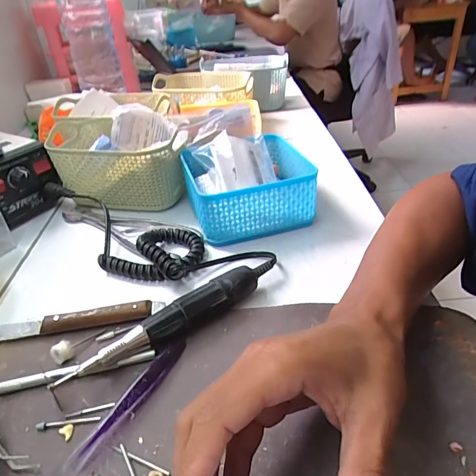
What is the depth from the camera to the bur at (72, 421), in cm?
26.1
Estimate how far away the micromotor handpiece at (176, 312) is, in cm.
31.7
